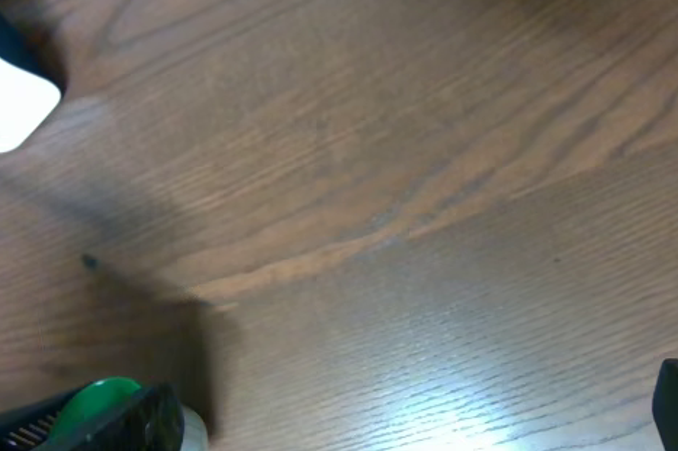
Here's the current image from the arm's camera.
> In the left-right direction, how far is the green lid from the fingers? Use a full sentence.
Centering the tool tip on the green lid calls for a sideways translation of 203 millimetres to the left.
> What forward advance puts the fingertips level with the green lid? Use a full sentence.
The approach-axis offset between the TCP and the green lid is 167 millimetres.
